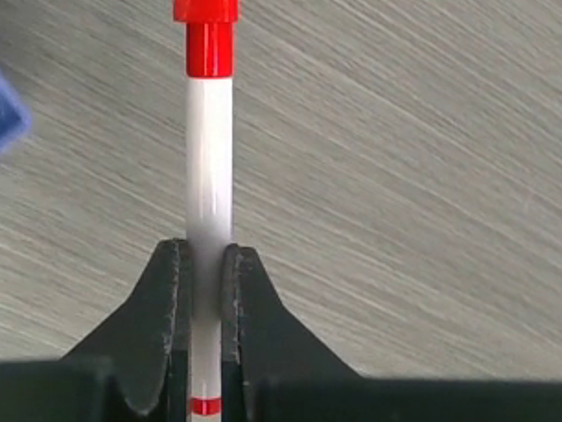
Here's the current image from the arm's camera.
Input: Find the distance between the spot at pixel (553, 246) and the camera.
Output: Its depth is about 41.8 centimeters.
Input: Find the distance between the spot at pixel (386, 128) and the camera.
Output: Its depth is about 36.8 centimeters.
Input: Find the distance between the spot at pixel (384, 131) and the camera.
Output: Its depth is about 36.8 centimeters.
